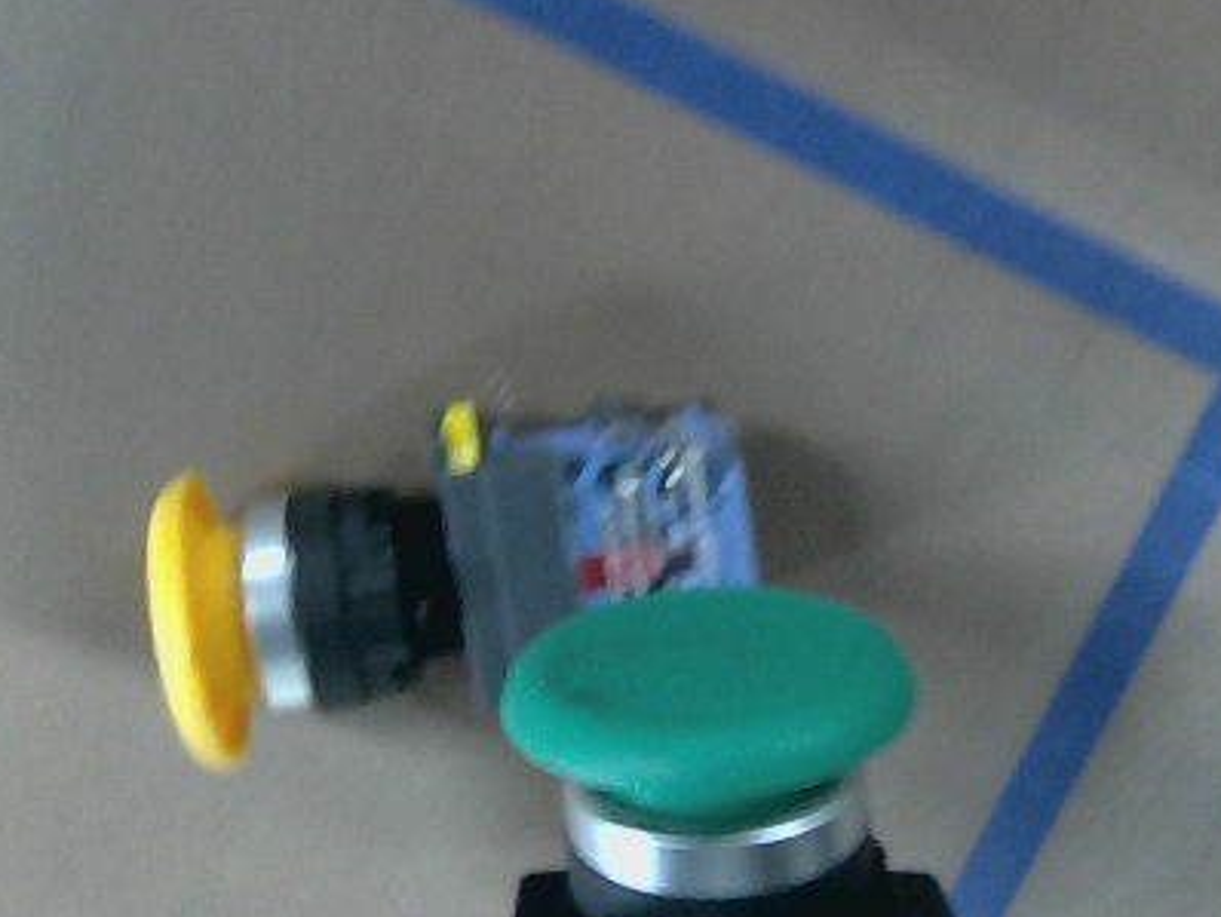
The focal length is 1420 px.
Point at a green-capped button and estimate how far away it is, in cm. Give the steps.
Pixel: (694, 706)
Endpoints: (504, 709), (909, 709)
Apparent size = 909 - 504 = 405 px
Actual size: about 4.0 cm
Depth = focal length * actual size / apparent size = 1420 * 4.0 / 405 = 14.0 cm
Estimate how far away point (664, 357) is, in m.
0.21
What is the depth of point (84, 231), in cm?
19.9
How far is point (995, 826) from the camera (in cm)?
22.2
